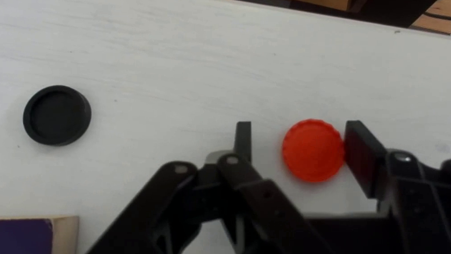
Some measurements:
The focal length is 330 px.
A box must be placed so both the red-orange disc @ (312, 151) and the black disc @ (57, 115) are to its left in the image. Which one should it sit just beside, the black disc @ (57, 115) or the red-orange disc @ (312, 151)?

the red-orange disc

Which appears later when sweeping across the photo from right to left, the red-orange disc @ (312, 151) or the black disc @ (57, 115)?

the black disc

